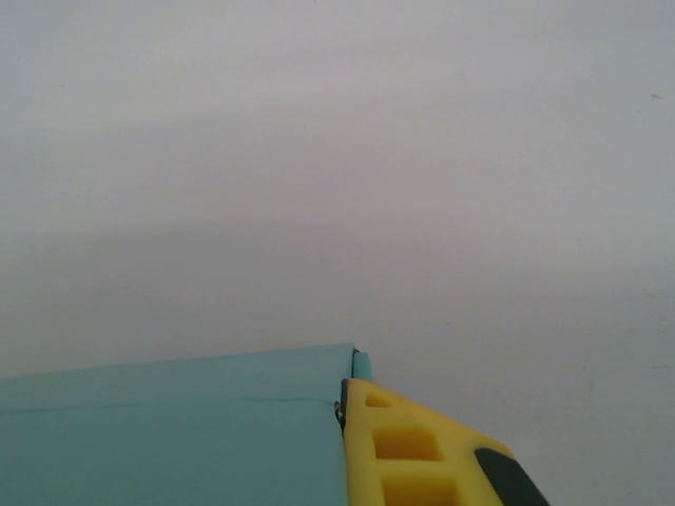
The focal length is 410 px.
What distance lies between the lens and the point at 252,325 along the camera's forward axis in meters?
0.203

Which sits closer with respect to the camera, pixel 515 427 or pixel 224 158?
pixel 515 427

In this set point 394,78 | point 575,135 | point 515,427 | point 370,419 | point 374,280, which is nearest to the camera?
point 370,419

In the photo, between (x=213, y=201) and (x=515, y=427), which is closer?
(x=515, y=427)

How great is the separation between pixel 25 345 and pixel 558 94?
0.331 meters

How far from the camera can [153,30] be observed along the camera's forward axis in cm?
31.6

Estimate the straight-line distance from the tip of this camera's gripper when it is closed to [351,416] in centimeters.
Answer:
2.0

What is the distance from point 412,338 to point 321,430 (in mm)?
126

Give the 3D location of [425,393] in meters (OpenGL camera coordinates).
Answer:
(0.038, -0.062, -0.181)

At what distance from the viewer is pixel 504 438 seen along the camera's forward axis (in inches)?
6.72

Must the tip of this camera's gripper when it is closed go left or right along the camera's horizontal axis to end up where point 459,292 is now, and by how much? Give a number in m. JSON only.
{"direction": "right", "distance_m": 0.057}

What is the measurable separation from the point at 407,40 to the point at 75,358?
0.917ft

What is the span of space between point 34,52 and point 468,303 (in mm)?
370

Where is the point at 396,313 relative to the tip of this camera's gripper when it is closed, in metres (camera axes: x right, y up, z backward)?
(0.026, 0.006, -0.105)

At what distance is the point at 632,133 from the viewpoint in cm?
23.2

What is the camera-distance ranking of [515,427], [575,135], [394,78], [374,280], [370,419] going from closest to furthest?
[370,419], [515,427], [374,280], [575,135], [394,78]

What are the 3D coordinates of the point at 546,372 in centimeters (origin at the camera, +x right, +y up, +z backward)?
(9.1, -5.3, -18.0)

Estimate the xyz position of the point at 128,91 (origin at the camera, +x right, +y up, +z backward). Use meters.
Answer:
(-0.149, 0.114, -0.288)

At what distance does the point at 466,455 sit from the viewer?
0.062 m

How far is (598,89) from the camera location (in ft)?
0.813

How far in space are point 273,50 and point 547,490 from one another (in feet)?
0.988

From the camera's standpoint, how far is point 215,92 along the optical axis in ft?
0.913

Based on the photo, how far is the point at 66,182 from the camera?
0.256 m

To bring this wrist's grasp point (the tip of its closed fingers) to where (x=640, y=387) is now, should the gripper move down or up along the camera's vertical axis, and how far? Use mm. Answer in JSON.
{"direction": "down", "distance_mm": 22}

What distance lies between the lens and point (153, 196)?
24.4cm

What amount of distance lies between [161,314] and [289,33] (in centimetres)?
21.8

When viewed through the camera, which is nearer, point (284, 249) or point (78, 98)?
point (284, 249)
